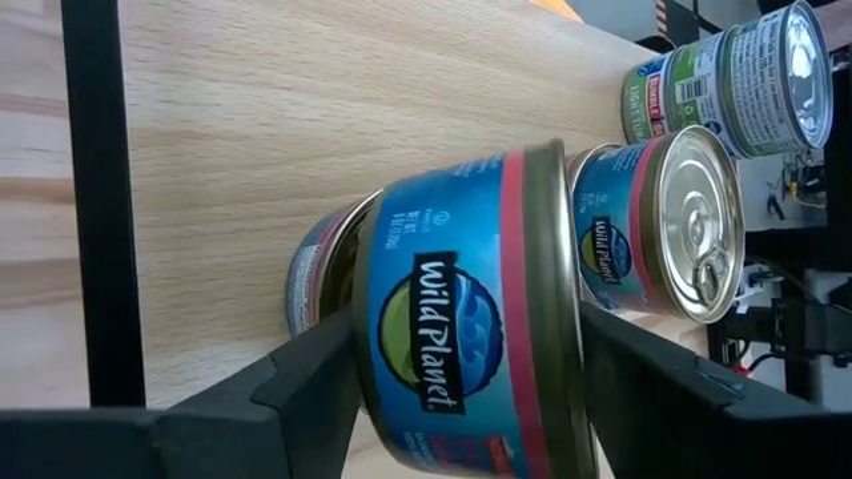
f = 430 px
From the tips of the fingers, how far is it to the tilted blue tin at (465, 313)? That's about 0.032 meters.
